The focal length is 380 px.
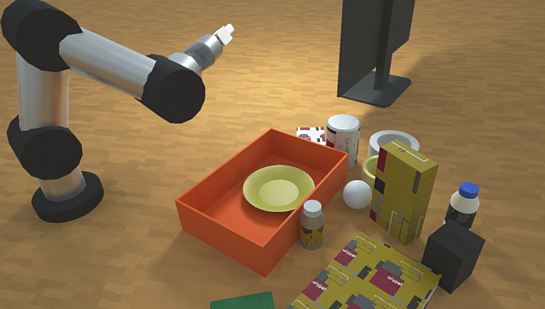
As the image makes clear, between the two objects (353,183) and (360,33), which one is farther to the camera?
(360,33)

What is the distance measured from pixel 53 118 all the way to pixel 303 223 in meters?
0.485

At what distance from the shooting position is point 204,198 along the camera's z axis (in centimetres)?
74.5

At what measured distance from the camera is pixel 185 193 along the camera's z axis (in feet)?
2.287

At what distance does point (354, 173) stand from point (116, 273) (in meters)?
0.520

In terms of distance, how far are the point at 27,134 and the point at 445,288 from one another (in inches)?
29.45

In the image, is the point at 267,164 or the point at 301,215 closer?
the point at 301,215

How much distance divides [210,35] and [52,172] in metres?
0.405

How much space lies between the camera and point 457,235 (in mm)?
577

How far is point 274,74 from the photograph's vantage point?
1.318 metres

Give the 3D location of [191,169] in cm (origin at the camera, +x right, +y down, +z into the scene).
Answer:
(-18.9, 3.5, 88.2)

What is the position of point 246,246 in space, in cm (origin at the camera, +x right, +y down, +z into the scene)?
(-4.2, 15.0, 61.3)

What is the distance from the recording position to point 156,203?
79.1 cm

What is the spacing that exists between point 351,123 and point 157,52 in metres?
1.048

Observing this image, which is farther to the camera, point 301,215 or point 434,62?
point 434,62

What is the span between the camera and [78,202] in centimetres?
75.0

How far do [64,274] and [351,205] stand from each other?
53.1 cm

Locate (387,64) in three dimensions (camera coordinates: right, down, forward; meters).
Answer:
(0.346, -0.269, 1.126)

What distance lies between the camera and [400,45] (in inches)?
49.19

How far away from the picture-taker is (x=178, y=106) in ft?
2.208

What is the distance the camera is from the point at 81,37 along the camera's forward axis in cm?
63.1

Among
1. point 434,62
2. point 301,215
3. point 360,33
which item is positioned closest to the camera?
point 301,215

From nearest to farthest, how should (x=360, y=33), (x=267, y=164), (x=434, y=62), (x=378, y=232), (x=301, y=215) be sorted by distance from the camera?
(x=301, y=215) → (x=378, y=232) → (x=267, y=164) → (x=360, y=33) → (x=434, y=62)
